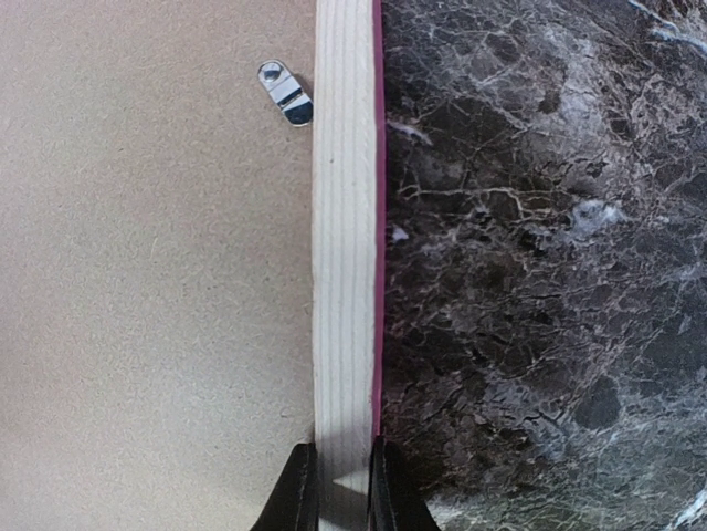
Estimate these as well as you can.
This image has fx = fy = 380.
Operator: What depth does the camera see the surface at column 624, row 468 at? A rough figure will do.
Robot: roughly 9 centimeters
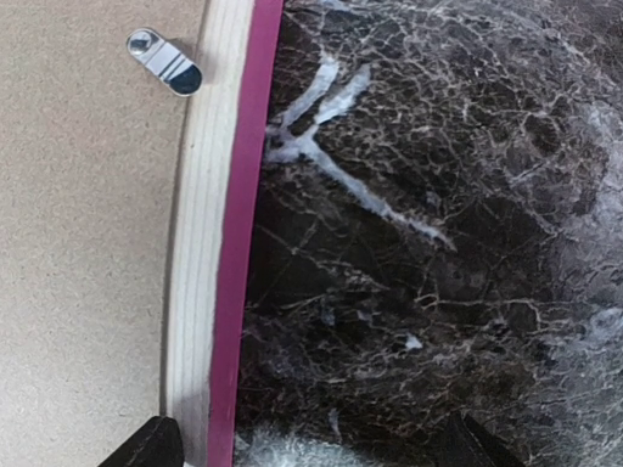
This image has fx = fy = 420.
Operator: What depth does the camera see the surface at column 250, row 383 at? A rough figure will do.
Robot: roughly 11 centimeters
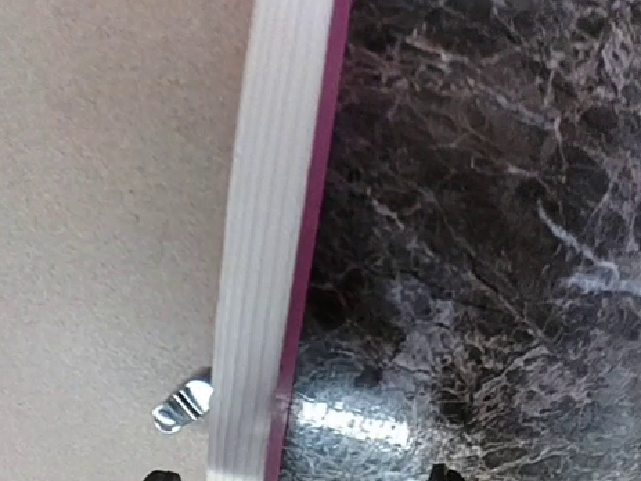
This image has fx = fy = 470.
Operator: What depth does the camera see the surface at column 69, row 297 at? A rough figure will do.
Robot: roughly 11 centimeters
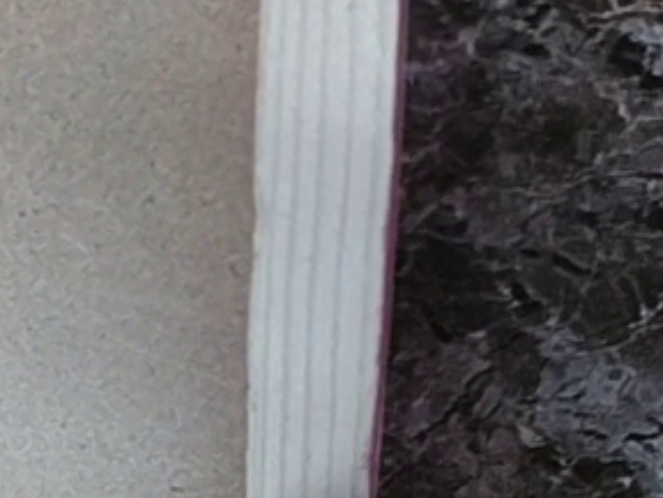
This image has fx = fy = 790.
Operator: What depth does the camera see the surface at column 166, row 245 at? A rough figure will do.
Robot: roughly 10 centimeters
